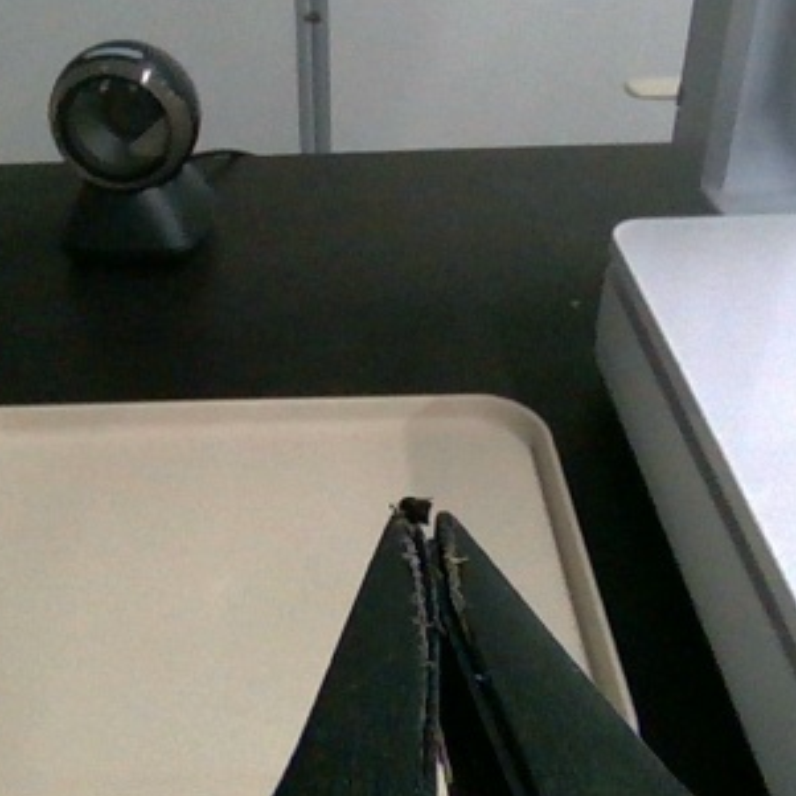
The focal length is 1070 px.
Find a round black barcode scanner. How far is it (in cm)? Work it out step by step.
Position in the image: (125, 101)
Edges: (117, 40), (143, 261)
Span in the image = √((143 − 117)² + (261 − 40)²) = 223 px
Real span ≈ 13.5 cm
Depth = focal length × real span ÷ span in the image = 1070 × 13.5 ÷ 223 = 64.8 cm
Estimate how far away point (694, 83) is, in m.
0.622
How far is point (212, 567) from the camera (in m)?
0.453
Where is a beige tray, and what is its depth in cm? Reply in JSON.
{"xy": [91, 622], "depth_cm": 43.0}
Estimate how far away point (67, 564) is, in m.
0.456
